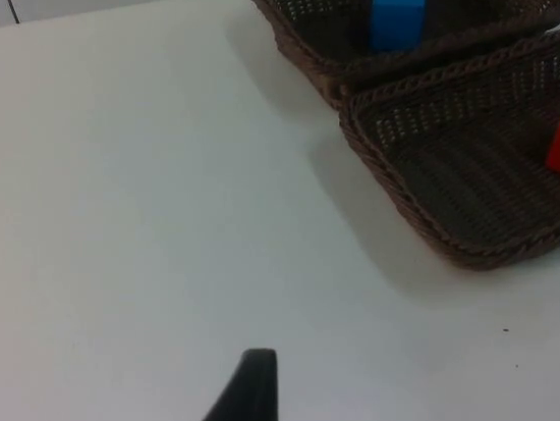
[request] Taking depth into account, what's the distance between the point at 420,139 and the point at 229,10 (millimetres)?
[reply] approx. 300 millimeters
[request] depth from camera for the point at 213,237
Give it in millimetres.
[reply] approx. 502 millimeters
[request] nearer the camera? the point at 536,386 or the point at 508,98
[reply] the point at 536,386
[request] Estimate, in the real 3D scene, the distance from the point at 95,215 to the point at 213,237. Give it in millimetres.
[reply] approx. 102 millimeters
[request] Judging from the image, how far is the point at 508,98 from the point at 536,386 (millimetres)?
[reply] approx. 271 millimeters
